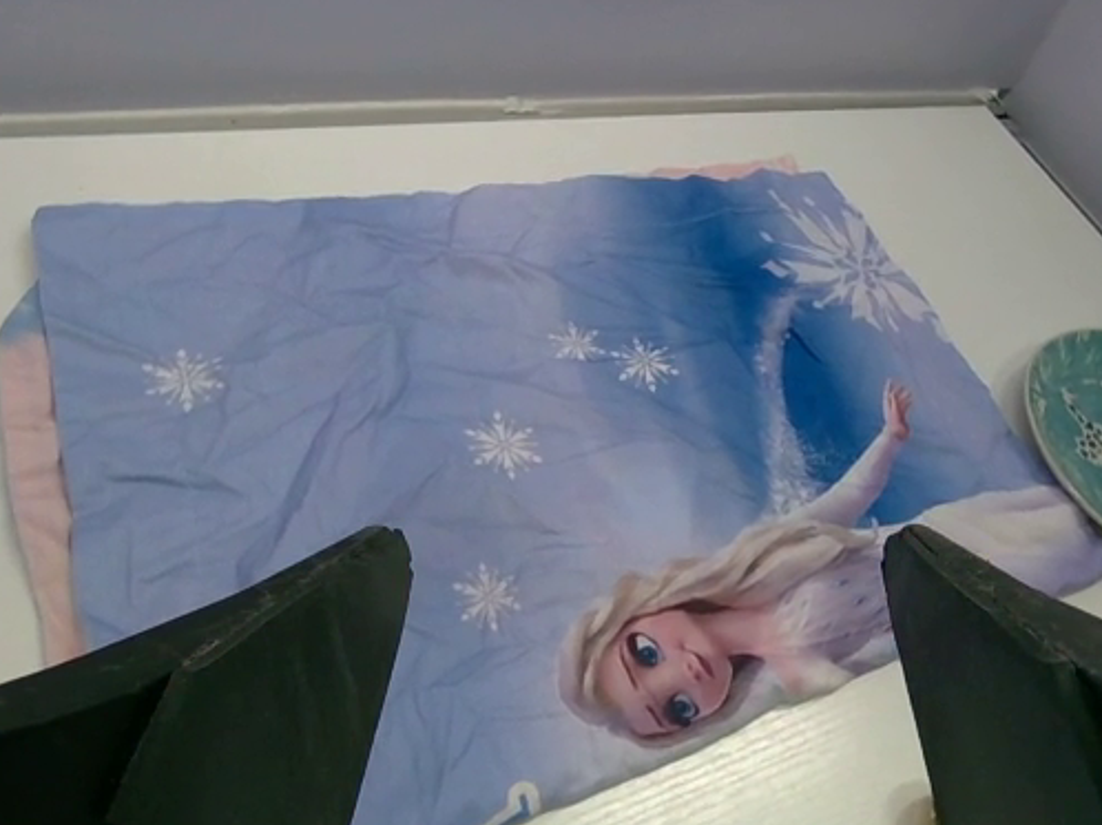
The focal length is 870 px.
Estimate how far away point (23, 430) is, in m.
0.413
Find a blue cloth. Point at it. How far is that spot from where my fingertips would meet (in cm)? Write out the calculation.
Where the fingertips would meet: at (646, 536), depth ~ 14.9 cm
Blue cloth: at (574, 379), depth ~ 52.3 cm
Ahead = object depth - fingertip depth = 52.3 - 14.9 = 37.4 cm
Right of the fingertips ~ -5.9 cm
Down from the fingertips ~ -5.4 cm
Total distance = sqrt(ahead**2 + right**2 + down**2) = sqrt(37.4**2 + (-5.9)**2 + (-5.4)**2) = 38.2 cm
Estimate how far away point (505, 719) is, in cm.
39.5
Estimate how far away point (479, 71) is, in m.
0.660
